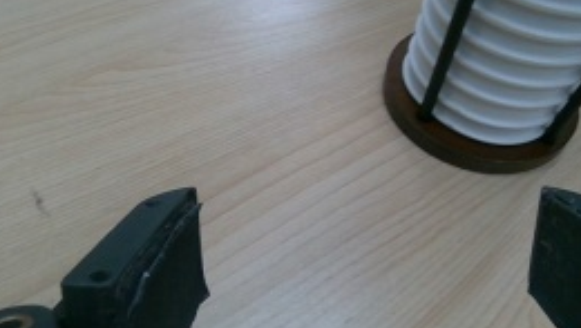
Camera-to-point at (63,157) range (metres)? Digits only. 0.237
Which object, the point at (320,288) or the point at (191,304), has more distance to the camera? point at (320,288)
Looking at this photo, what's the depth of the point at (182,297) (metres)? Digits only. 0.089
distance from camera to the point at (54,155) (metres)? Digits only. 0.237
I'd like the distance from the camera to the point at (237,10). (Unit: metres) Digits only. 0.314
